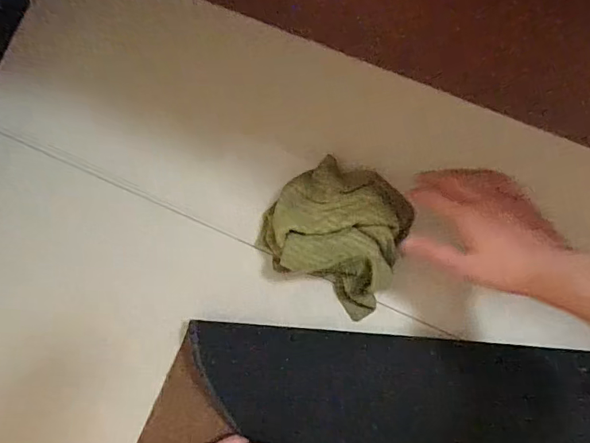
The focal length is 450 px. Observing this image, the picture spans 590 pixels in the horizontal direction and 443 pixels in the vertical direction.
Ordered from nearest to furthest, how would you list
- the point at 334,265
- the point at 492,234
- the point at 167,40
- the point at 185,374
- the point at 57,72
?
the point at 492,234 → the point at 334,265 → the point at 185,374 → the point at 57,72 → the point at 167,40

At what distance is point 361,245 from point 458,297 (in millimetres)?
119

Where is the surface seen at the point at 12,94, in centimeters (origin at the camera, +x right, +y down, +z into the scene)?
(-33.5, -15.1, 52.8)

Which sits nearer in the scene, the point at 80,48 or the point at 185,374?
the point at 185,374

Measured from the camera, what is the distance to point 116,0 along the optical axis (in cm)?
61.3

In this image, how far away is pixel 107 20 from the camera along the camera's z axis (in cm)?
61.3

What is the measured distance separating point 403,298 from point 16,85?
513 mm

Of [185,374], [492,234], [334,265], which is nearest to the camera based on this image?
[492,234]

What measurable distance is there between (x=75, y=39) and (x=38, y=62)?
62 millimetres

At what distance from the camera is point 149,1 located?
2.095ft

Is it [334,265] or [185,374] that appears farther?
[185,374]

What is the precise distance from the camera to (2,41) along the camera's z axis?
51.2 cm

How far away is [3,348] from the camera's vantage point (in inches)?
29.04

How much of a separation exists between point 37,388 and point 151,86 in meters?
0.547

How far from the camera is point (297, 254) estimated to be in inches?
17.30

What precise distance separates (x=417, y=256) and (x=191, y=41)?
1.574 ft

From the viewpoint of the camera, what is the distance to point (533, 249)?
34.4 cm

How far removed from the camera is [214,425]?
49.3 cm

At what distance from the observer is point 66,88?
58.4 centimetres

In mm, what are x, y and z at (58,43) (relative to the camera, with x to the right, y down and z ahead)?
(-302, -227, 568)

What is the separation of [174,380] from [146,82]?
43.0 cm

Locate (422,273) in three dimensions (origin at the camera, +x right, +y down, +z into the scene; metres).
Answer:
(0.136, 0.055, 0.472)
